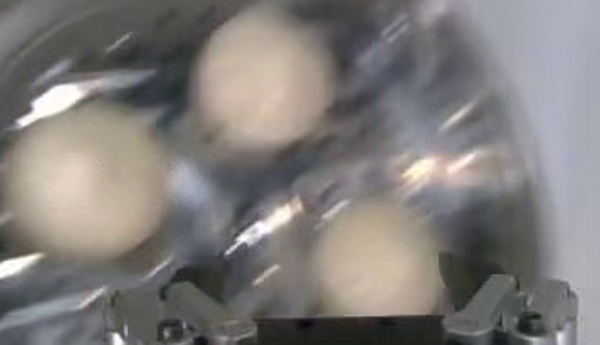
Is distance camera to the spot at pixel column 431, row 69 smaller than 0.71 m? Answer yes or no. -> yes
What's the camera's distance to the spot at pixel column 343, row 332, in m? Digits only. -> 0.161
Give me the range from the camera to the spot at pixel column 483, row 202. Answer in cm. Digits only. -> 29.4
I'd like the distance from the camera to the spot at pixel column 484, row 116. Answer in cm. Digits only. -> 29.4
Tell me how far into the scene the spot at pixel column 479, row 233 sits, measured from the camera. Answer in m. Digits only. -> 0.292
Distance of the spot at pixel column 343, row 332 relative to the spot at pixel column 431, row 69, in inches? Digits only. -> 7.7
